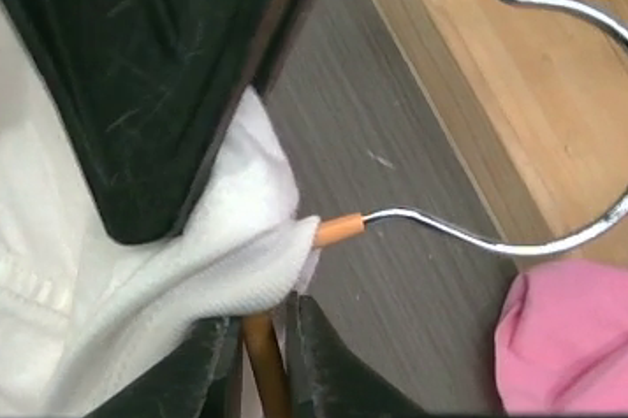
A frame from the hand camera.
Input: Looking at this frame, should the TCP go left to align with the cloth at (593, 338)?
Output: no
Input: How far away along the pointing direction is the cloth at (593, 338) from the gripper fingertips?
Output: approximately 6.4 inches
